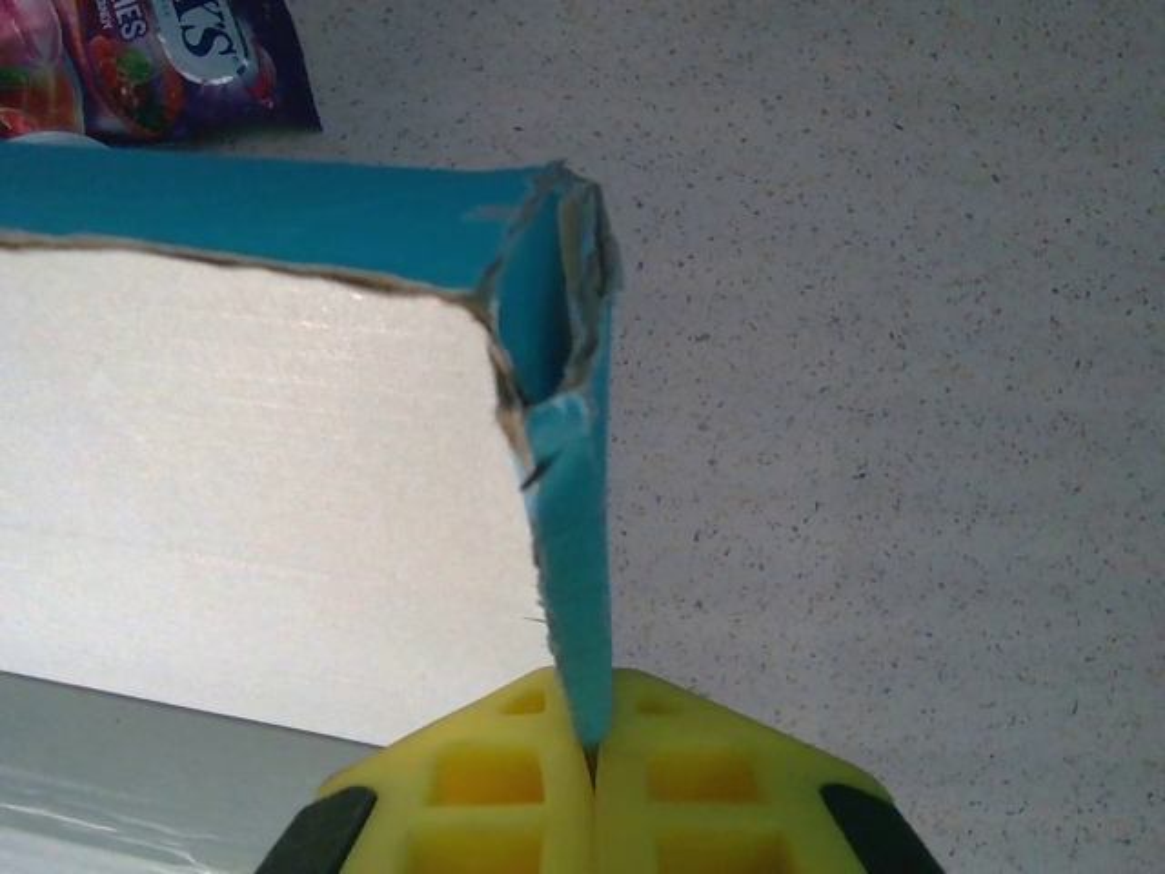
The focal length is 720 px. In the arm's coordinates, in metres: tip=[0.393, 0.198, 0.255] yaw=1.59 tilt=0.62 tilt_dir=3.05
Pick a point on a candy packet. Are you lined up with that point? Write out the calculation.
Candy packet: at (111, 71)
Where the gripper would land if lowered vertically: (554, 599)
Error right in the picture: about -0.195 m
Error up in the picture: about 0.230 m
Picture right, in the arm's axes = (cos(yaw), sin(yaw)) = (cos(1.59), sin(1.59)) = (-0.019, 1.000)
Picture up, in the arm's axes = (-sin(yaw), cos(yaw)) = (-1.000, -0.019)
Move = error right * picture right + error up * picture up = -0.195 * (-0.019, 1.000) + 0.230 * (-1.000, -0.019) = (-0.226, -0.199) m
Goal = tip + move = (0.393, 0.198) + (-0.226, -0.199) = (0.167, -0.001) m
Distance to move = sqrt((-0.226)^2 + (-0.199)^2) = 0.301 m
Lined up (within 0.02 m)? 0.301 >= 0.02, so no
